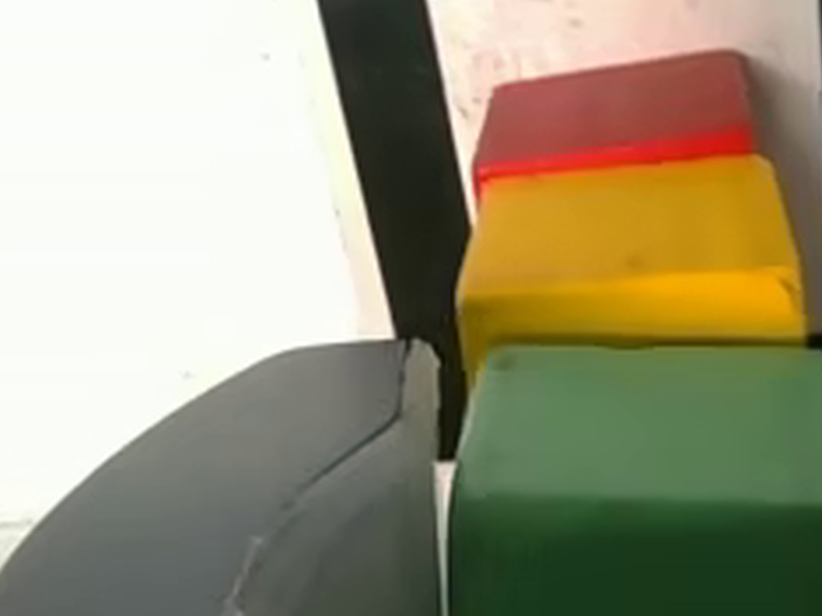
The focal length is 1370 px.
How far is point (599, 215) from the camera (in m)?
0.178
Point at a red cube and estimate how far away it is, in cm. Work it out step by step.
Pixel: (613, 113)
Edges: (477, 143), (753, 96)
Apparent size = √((753 − 477)² + (143 − 96)²) = 280 px
Physical size ≈ 4.1 cm
Depth = focal length × physical size / apparent size = 1370 × 4.1 / 280 = 20.1 cm
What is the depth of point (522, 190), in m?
0.190
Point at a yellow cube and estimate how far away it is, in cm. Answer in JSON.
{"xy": [634, 264], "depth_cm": 16.4}
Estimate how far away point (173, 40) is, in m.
0.231
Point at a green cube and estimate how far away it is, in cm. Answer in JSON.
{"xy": [655, 589], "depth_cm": 11.9}
